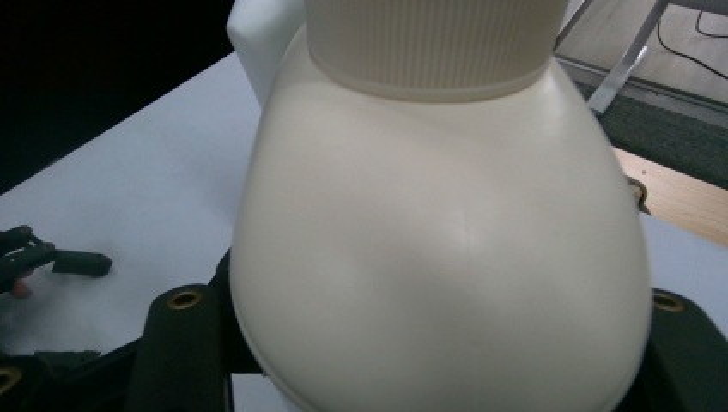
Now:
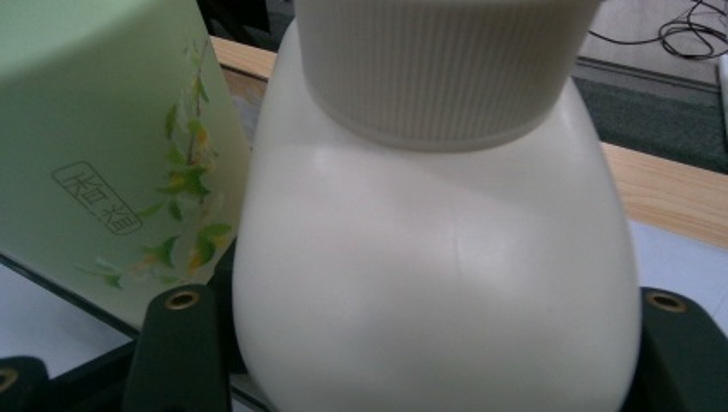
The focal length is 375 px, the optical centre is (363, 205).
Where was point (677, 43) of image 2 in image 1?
out of view
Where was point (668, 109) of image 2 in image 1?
out of view
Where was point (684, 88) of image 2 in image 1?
out of view
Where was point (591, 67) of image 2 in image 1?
[706, 108]
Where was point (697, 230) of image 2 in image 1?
out of view
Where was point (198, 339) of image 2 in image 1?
on the gripper
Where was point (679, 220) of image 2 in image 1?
out of view
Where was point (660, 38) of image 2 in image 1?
out of view
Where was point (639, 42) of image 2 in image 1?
out of view
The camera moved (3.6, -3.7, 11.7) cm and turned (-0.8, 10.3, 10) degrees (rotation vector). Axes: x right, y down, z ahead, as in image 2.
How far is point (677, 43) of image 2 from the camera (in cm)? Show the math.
Same point in image 1: out of view, so can't triangulate
Depth by eye ≈ 135.7 cm
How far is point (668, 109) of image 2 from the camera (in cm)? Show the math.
Same point in image 1: out of view, so can't triangulate
Depth by eye ≈ 116.9 cm
